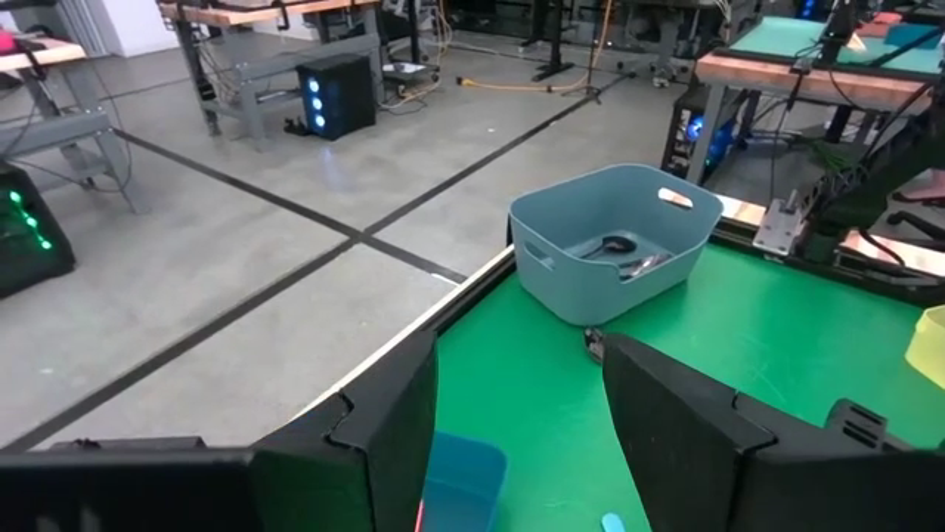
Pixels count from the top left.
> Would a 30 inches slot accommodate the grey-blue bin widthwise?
Yes.
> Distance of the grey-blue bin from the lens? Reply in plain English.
The depth is 29.6 inches.
